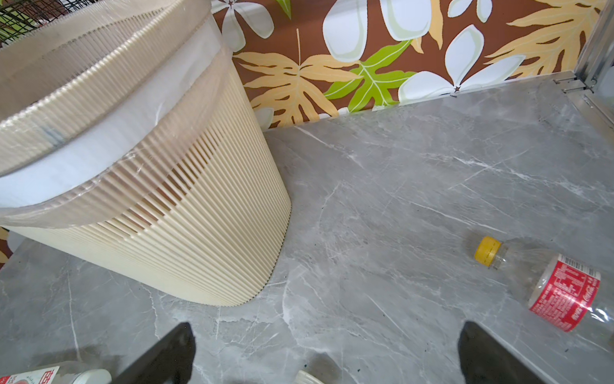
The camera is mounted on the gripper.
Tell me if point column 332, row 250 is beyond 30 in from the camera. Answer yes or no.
No
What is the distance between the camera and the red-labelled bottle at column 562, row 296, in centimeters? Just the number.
22.3
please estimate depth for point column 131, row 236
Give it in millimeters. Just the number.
217
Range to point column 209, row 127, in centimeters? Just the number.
24.1
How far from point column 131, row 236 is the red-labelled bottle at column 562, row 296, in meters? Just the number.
0.371
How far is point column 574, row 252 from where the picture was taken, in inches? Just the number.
11.2
